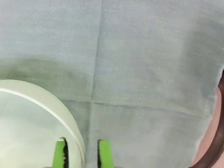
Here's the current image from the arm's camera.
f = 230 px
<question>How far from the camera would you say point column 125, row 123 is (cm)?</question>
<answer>The camera is 19.3cm from point column 125, row 123.</answer>
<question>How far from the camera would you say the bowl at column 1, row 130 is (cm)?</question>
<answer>The camera is 16.7cm from the bowl at column 1, row 130.</answer>
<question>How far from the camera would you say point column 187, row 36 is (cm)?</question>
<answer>The camera is 16.5cm from point column 187, row 36.</answer>
